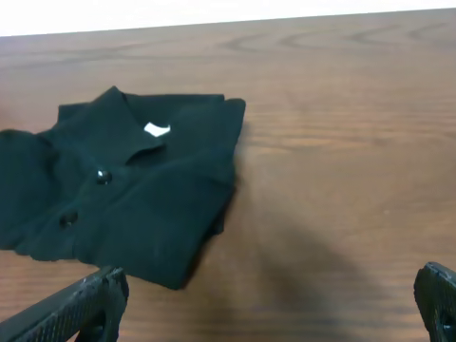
<question>How far is the fingertip position from the tag @ (157, 131)?
1. 25 cm
2. 42 cm</question>
<answer>1</answer>
<question>The black T-shirt @ (95, 193) left of the gripper?
1. Yes
2. No</question>
<answer>1</answer>
<question>Given the gripper's current pointing direction, how far ahead of the fingertips is the black T-shirt @ (95, 193)?
1. 12 cm
2. 24 cm
3. 47 cm
4. 90 cm</question>
<answer>1</answer>
